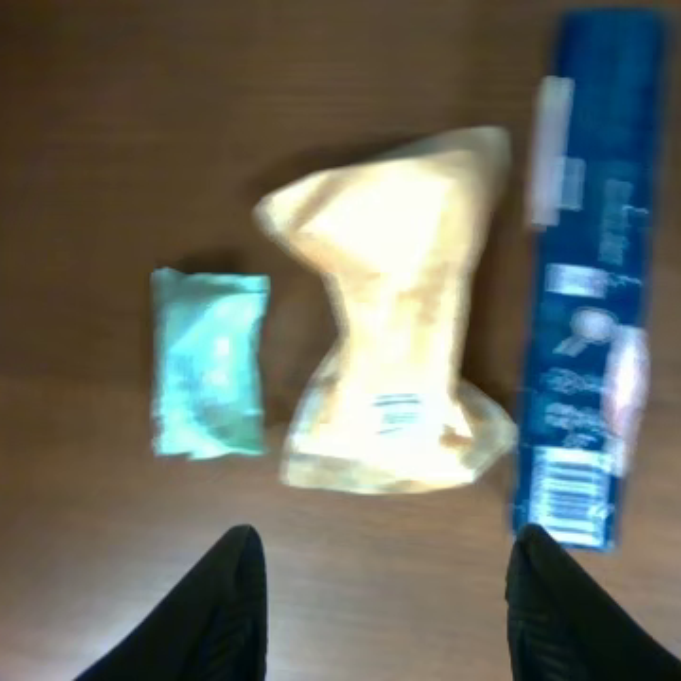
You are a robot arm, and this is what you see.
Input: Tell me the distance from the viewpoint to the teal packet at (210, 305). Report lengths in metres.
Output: About 0.369 metres
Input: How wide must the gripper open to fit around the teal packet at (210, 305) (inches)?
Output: About 2.3 inches
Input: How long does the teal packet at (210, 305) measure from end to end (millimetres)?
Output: About 116 millimetres
